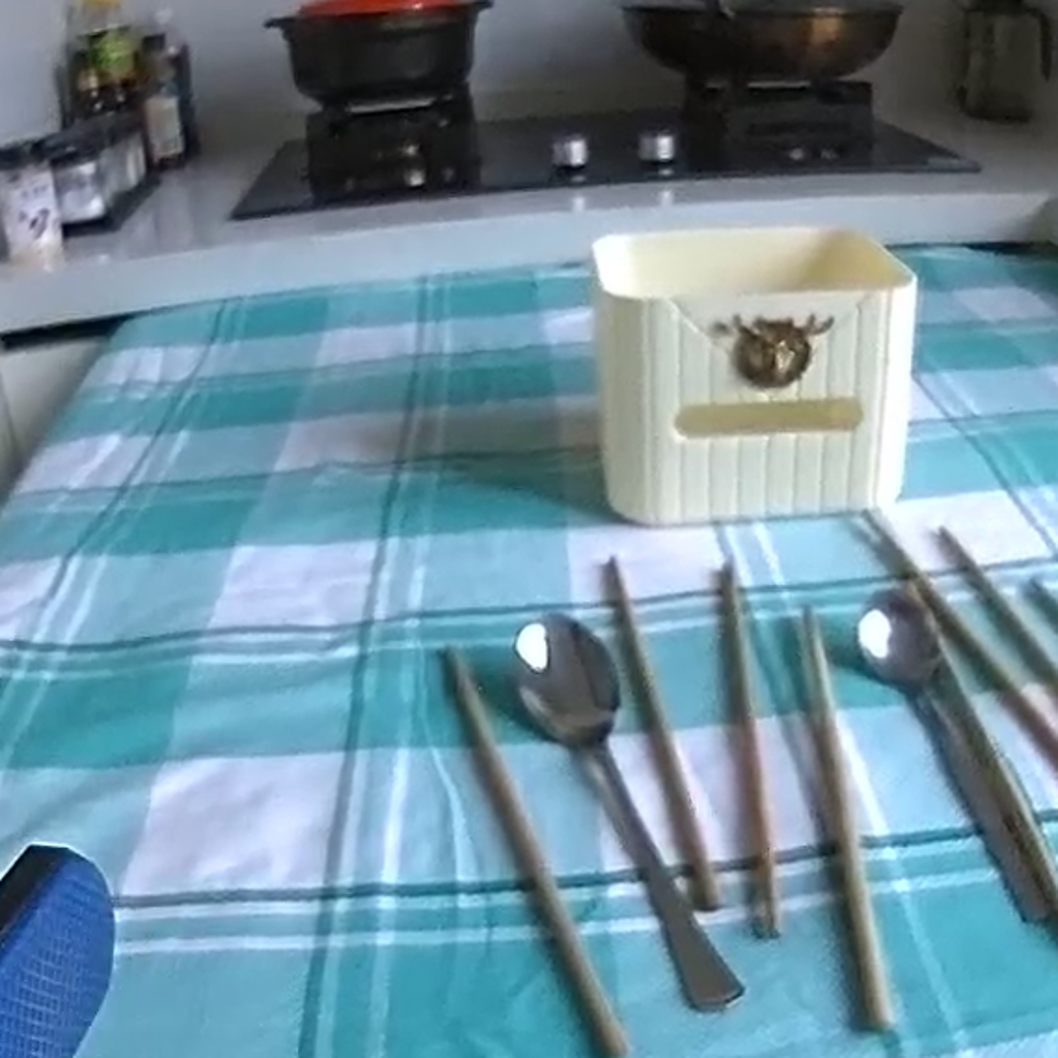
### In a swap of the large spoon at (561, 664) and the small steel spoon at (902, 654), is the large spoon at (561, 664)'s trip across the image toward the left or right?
right

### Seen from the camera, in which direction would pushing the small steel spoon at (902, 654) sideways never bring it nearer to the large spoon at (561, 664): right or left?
right

